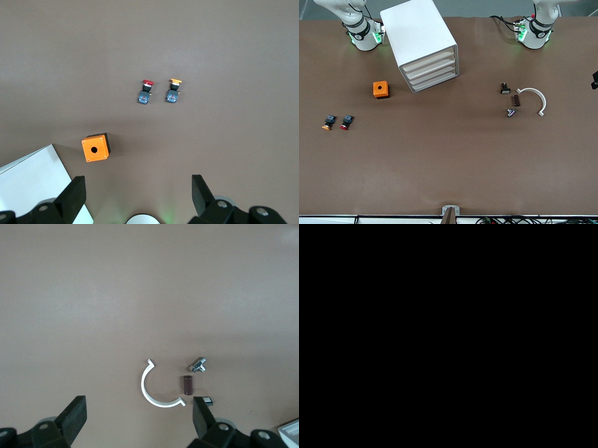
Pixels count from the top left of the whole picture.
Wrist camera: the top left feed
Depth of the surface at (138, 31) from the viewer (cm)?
around 60.4 cm
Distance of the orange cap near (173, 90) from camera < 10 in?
no
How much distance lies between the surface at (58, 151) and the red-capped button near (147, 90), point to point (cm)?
around 40.4 cm
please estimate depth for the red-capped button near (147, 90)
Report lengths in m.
around 0.619 m
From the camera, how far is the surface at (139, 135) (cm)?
around 66.0 cm
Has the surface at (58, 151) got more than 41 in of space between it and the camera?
no
